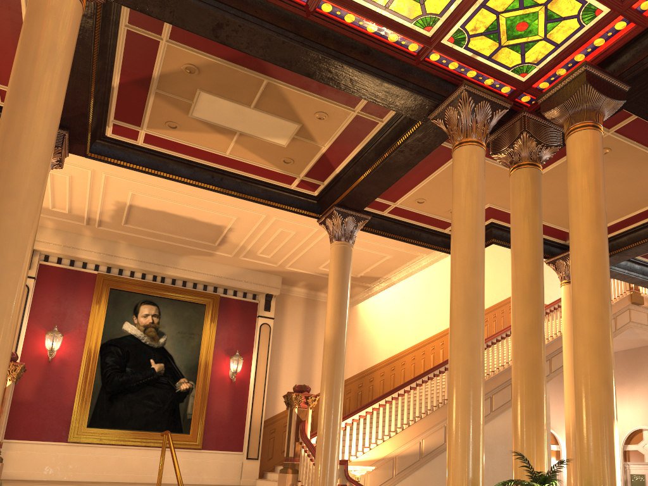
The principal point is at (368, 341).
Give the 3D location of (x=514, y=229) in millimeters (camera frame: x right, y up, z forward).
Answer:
(1620, 1245, 6134)

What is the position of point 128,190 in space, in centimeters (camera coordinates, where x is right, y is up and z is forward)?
(-400, 251, 915)

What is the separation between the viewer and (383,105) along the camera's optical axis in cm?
614

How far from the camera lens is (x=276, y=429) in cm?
1286

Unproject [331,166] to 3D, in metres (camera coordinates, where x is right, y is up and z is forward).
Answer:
(-0.55, 2.53, 7.96)

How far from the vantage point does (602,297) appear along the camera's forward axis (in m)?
5.08

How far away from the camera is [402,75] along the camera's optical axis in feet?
19.1

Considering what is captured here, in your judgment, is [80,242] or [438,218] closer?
[438,218]

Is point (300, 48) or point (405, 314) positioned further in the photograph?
point (405, 314)

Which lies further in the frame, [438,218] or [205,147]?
[438,218]

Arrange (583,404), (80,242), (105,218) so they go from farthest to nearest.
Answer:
(80,242), (105,218), (583,404)

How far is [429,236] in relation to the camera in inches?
391

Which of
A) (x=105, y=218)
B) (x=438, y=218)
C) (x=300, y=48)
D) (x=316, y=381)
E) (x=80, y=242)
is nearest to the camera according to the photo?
(x=300, y=48)

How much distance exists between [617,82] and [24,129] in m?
5.32

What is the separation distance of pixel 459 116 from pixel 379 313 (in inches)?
358

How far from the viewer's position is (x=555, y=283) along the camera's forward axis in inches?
721

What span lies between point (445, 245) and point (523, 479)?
5.62m

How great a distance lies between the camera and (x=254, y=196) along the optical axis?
848 centimetres

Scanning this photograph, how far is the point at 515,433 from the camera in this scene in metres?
5.62

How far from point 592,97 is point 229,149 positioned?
4686 millimetres

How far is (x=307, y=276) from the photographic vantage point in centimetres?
1291

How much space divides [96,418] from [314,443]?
4.82m

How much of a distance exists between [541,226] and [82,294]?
30.4ft
